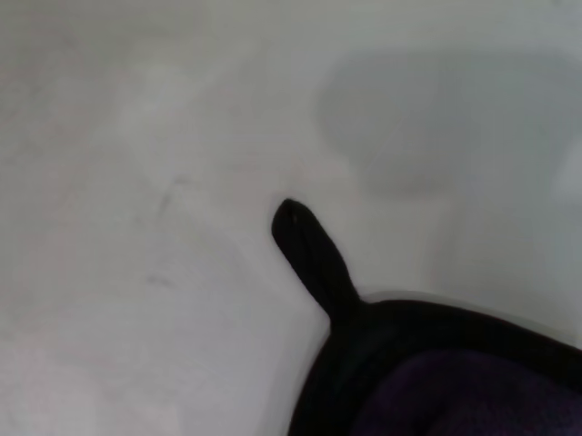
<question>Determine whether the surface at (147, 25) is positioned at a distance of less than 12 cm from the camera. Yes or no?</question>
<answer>no</answer>
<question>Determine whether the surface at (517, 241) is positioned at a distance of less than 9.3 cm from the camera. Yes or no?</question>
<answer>no</answer>
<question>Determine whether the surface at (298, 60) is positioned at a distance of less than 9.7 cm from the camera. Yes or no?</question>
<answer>no</answer>
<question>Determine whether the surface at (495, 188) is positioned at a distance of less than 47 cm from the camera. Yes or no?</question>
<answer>yes</answer>
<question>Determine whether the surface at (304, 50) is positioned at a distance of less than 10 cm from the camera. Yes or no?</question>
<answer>no</answer>
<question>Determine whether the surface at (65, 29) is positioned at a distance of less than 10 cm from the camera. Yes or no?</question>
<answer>no</answer>
